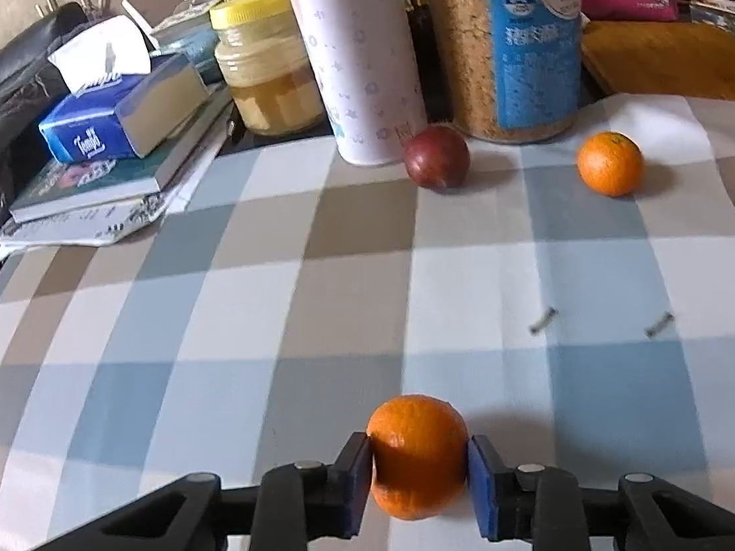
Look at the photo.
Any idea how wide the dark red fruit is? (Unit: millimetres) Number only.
38
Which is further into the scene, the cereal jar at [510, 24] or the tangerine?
cereal jar
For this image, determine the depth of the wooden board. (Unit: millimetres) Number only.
322
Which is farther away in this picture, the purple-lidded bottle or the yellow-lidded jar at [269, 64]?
yellow-lidded jar
